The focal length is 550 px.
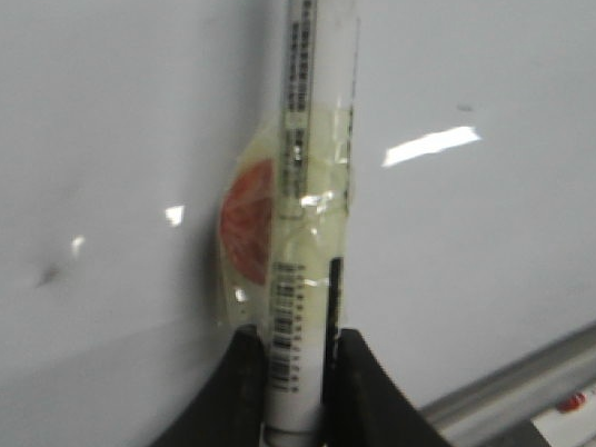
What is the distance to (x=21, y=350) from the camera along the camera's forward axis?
119 millimetres

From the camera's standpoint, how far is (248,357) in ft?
0.317

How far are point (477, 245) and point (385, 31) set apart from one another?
2.77 inches

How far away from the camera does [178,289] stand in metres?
0.132

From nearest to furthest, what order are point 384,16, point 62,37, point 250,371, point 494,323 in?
1. point 250,371
2. point 62,37
3. point 384,16
4. point 494,323

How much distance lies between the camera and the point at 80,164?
0.397 ft

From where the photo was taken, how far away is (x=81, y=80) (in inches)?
4.71

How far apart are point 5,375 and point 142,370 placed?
0.029 meters

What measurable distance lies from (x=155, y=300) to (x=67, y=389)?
0.086 feet

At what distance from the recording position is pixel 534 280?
0.597 ft

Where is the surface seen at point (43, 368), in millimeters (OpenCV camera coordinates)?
(-55, 32, 121)

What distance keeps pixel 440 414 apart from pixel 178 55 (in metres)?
0.125

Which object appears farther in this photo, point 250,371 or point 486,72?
point 486,72

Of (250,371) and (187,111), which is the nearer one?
(250,371)

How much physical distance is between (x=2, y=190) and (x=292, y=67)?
6.7 cm

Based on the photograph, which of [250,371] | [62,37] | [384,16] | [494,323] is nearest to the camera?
[250,371]

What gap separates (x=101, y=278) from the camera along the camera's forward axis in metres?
0.125

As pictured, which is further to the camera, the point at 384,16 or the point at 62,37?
the point at 384,16

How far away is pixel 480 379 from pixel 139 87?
0.437ft

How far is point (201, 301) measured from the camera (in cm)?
13.5

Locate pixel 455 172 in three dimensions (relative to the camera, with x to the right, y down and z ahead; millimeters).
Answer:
(47, -15, 165)

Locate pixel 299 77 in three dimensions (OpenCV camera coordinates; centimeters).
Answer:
(0.0, -2.6, 9.5)

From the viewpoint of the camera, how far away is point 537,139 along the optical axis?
178mm
